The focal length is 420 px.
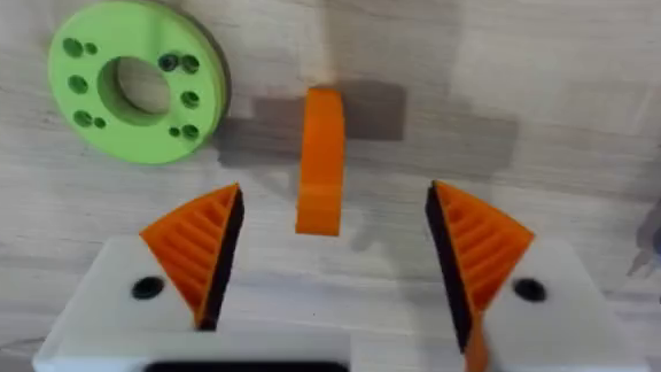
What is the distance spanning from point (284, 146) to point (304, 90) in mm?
38

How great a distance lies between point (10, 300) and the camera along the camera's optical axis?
1.047 feet

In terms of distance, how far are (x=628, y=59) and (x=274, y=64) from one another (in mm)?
200

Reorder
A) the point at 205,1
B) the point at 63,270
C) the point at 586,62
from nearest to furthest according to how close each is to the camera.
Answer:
the point at 205,1 → the point at 586,62 → the point at 63,270

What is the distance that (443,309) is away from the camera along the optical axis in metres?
0.33

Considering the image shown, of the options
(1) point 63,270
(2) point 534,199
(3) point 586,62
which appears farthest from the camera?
(1) point 63,270

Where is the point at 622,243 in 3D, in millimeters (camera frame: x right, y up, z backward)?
(210, -42, -304)

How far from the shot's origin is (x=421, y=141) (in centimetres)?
26.1

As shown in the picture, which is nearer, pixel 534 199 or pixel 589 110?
pixel 589 110

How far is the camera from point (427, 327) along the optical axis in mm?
342

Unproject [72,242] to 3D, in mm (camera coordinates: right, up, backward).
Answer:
(-181, -40, -293)

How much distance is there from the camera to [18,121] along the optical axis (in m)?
0.25

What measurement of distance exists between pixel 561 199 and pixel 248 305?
0.24 m

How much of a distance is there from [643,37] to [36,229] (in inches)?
15.55

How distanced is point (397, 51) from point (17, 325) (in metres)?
0.35

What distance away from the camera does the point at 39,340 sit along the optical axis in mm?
341

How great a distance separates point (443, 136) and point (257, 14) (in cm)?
13.0

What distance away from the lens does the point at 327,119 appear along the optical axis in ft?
0.68

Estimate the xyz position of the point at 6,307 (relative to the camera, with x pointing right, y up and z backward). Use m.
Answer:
(-0.249, -0.093, -0.322)

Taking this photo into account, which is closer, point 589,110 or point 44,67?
point 44,67

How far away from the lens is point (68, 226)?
287 millimetres

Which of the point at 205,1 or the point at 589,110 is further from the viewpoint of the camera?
the point at 589,110

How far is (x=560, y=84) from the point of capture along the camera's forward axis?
24.4cm
